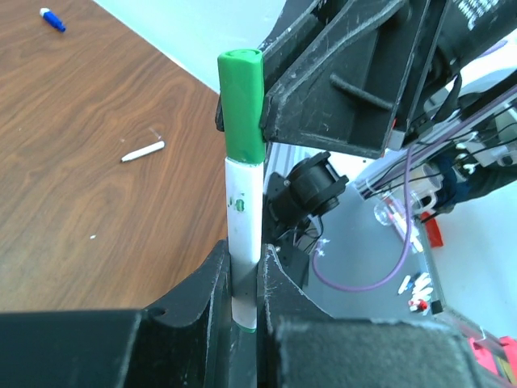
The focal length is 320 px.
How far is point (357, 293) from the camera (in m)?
0.603
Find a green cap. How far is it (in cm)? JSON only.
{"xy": [241, 66], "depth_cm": 8.1}
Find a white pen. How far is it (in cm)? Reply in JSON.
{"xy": [155, 147], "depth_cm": 48.9}
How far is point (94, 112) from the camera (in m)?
0.459
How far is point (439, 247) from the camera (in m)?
2.740
